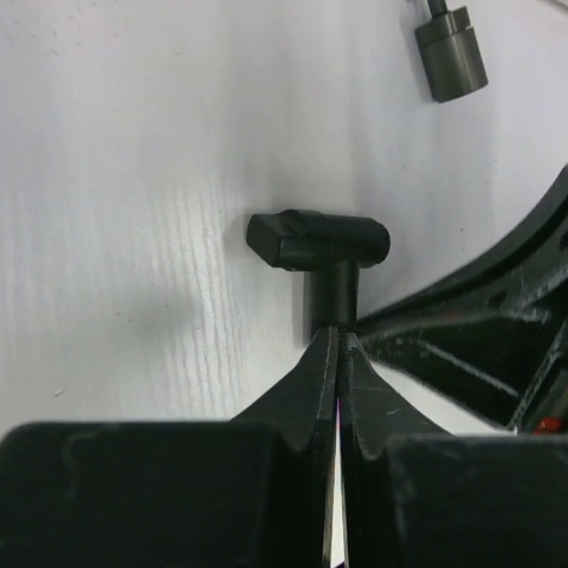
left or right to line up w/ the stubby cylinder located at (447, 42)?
The answer is right.
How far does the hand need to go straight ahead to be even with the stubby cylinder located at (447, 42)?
Around 0.158m to go.
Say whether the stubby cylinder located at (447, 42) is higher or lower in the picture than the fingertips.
In the picture, the stubby cylinder located at (447, 42) appears higher than the fingertips.
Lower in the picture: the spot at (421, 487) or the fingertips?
In the picture, the spot at (421, 487) appears lower than the fingertips.
